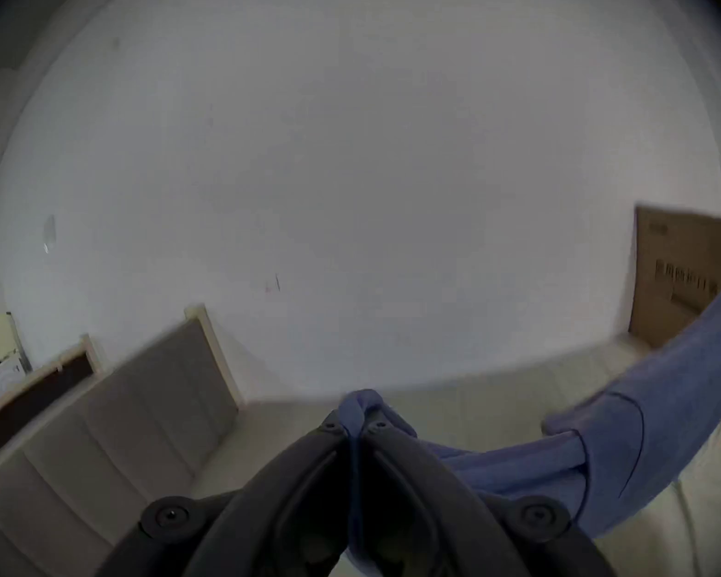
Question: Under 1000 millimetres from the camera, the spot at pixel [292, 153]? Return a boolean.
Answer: True

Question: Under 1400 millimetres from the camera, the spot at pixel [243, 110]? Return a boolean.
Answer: True

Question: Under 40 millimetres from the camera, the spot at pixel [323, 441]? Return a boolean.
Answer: False

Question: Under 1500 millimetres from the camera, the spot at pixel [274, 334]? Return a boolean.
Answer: True

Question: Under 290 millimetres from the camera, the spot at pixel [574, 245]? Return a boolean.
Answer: False

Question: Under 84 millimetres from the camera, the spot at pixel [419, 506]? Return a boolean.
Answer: True

